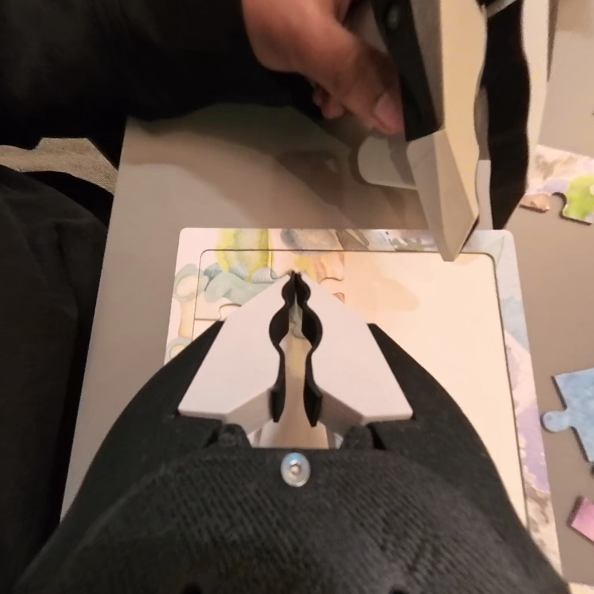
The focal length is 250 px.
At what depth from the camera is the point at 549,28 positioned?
10.8 centimetres

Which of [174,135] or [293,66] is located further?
[174,135]

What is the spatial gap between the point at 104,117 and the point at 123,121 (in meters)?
0.013

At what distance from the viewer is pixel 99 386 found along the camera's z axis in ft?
0.499

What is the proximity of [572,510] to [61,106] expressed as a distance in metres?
0.411

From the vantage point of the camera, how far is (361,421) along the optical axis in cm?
6.4

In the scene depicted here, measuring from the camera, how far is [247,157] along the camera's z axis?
178 mm

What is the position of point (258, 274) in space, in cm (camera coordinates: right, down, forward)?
(-2.5, -1.5, 16.2)

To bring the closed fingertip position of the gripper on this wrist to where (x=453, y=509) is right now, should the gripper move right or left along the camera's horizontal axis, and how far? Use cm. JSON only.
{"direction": "right", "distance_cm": 2.8}

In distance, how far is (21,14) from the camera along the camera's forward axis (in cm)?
15.2

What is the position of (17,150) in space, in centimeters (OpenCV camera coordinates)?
(-110.1, -57.9, 98.3)

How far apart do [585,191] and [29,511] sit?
1.233 feet

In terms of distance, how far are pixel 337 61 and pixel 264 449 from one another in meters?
0.144

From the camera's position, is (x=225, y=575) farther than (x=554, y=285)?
No

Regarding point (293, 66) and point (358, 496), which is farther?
point (293, 66)

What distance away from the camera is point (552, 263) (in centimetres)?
15.5

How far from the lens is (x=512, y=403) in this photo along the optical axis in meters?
0.141

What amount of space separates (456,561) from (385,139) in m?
0.147

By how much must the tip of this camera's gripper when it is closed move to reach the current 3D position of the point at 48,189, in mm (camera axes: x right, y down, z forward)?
(-213, -77, 60)

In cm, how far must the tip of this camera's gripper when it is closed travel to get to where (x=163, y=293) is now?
8.8

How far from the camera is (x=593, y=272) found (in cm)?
15.3

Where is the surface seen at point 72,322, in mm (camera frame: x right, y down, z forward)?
(-132, 15, 146)

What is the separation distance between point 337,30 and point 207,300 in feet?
0.478

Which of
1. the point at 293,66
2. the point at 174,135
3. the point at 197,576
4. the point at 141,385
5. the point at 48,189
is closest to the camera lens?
the point at 197,576

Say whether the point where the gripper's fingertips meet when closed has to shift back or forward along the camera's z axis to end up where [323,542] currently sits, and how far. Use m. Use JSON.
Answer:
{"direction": "back", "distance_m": 0.112}

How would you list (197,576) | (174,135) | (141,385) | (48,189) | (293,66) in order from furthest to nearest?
(48,189)
(174,135)
(141,385)
(293,66)
(197,576)

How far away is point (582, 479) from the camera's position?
13.3 cm
